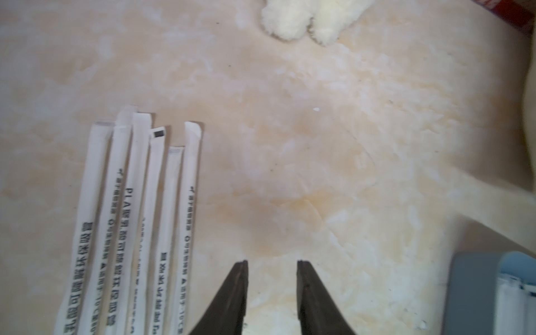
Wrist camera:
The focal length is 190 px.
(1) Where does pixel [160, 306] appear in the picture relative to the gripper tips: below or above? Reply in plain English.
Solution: Pixel [160, 306] appears below the gripper tips in the picture.
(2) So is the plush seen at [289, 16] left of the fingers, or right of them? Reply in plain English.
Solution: Relative to the end effector, the plush seen at [289, 16] falls on the right.
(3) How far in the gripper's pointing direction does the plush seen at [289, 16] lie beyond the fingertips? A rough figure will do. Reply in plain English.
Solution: The remaining forward travel before the fingers are even with the plush seen at [289, 16] is 16 centimetres.
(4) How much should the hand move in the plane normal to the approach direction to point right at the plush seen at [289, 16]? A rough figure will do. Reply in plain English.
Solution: To center the plush seen at [289, 16] on the tool axis, the gripper moves 2 centimetres right and 13 centimetres up.
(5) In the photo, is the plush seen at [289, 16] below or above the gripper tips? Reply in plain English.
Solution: In the photo, the plush seen at [289, 16] is above the gripper tips.
